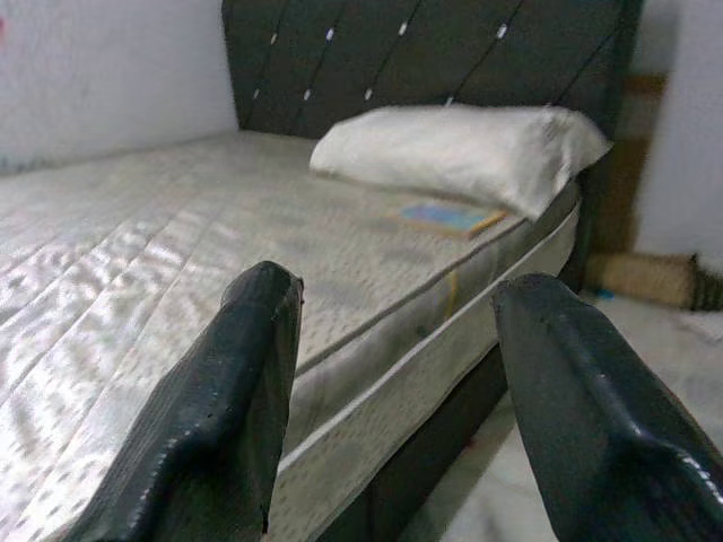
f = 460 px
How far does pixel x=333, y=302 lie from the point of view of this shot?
That's 621 mm.
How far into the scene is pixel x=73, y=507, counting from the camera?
I'd say 355 mm.
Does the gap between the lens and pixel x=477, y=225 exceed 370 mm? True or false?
True.
